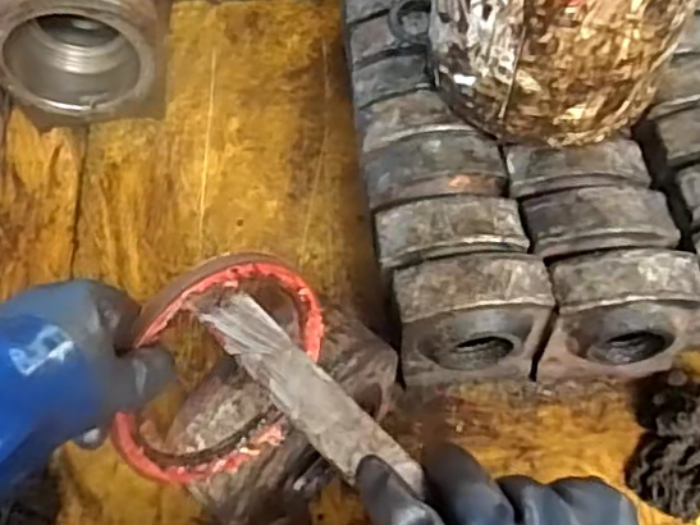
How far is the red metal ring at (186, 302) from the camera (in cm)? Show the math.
Edges: (220, 256), (220, 474)
Physical size ≈ 14.0 cm
Apparent size = 474 − 256 = 218 px
Focal length ≈ 770 px
Depth = focal length × physical size / apparent size = 770 × 14.0 / 218 = 49.4 cm
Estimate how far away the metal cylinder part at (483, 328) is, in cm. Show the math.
Edges: (394, 303), (554, 303)
Physical size ≈ 18.1 cm
Apparent size = 554 − 394 = 160 px
Depth = focal length × physical size / apparent size = 770 × 18.1 / 160 = 87.1 cm
